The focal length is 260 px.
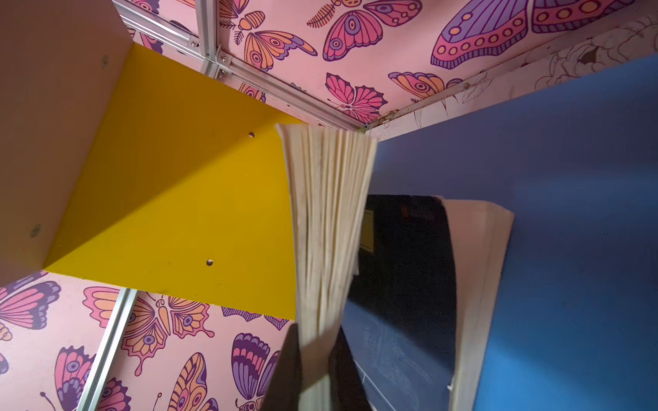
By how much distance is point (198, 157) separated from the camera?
9.68 inches

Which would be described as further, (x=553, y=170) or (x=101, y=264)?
(x=101, y=264)

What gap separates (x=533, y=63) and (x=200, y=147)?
0.387m

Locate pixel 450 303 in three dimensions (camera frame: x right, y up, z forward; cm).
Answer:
(5.6, -4.2, 12.7)

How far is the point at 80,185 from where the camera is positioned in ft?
0.685

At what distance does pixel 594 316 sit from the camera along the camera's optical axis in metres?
0.107

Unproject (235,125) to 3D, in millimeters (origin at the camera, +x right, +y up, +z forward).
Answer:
(-97, 78, 259)

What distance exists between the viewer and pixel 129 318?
0.512 m

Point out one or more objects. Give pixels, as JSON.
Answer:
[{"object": "navy book", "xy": [327, 205]}]

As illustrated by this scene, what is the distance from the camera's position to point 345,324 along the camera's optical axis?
0.198m

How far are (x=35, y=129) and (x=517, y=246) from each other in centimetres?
27.6

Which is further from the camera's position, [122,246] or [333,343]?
[122,246]

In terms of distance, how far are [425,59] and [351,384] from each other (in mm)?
453

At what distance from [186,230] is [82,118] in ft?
0.380

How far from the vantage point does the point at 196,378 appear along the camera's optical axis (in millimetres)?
574

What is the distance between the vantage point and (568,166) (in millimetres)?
126

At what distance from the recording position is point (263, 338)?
629 millimetres

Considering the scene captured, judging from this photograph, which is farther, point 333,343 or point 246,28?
point 246,28
